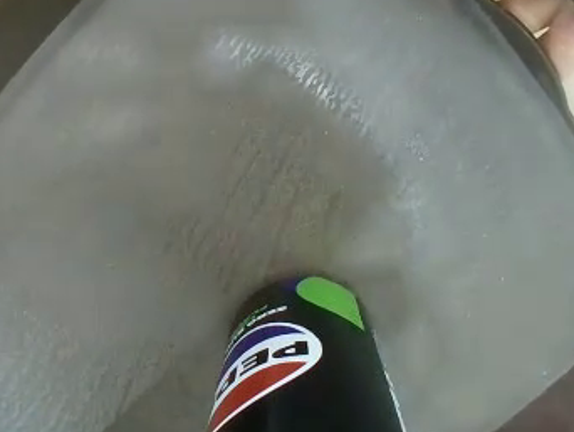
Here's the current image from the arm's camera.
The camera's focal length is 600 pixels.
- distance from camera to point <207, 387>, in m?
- Roughly 0.264 m.
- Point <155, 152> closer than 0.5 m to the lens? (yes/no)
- Yes.
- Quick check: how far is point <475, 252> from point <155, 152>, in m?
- Roughly 0.147 m.
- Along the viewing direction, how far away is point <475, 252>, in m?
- Roughly 0.266 m.
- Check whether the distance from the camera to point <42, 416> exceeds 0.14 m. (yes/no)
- Yes.
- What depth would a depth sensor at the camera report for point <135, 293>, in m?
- Roughly 0.250 m.
